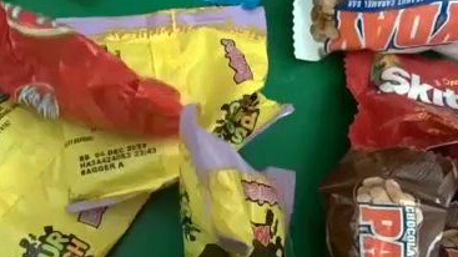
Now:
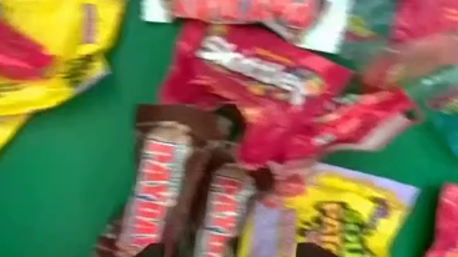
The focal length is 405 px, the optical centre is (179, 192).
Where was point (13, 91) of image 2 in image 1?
[138, 156]
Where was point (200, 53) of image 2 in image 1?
[386, 87]
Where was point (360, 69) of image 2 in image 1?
out of view
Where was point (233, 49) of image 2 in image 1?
[421, 80]
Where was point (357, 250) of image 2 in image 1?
out of view
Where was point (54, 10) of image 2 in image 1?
[182, 50]
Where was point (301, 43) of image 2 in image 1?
out of view
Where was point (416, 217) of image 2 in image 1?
out of view
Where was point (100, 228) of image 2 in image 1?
out of view
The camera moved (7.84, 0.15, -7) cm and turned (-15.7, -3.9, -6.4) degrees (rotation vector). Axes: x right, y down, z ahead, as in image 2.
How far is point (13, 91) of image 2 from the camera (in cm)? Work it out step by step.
Match in image 1: (138, 156)
Lens distortion: small
With the camera's turn undone = (138, 156) rotated by (15.7, 3.9, 6.4) degrees = (175, 36)
Shift in x = 175 - 13 = 162 px
Pixels from centre = 175 - 179 = -4 px
Depth = (focal length * move right - pixels from centre * move ahead) / shift = (405 * 7.84 - (-4) * (-7)) / 162 = (3175.2 - 28) / 162 = 3147.2 / 162 = 19.4 cm
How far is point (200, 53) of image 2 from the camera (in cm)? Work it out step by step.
Match in image 1: (386, 87)
Lens distortion: small
With the camera's turn undone = (386, 87) rotated by (15.7, 3.9, 6.4) degrees = (468, -21)
Shift in x = 468 - 200 = 268 px
Pixels from centre = 468 - 179 = 289 px
Depth = (focal length * move right - pixels from centre * move ahead) / shift = (405 * 7.84 - 289 * (-7)) / 268 = (3175.2 - (-2023)) / 268 = 5198.2 / 268 = 19.4 cm
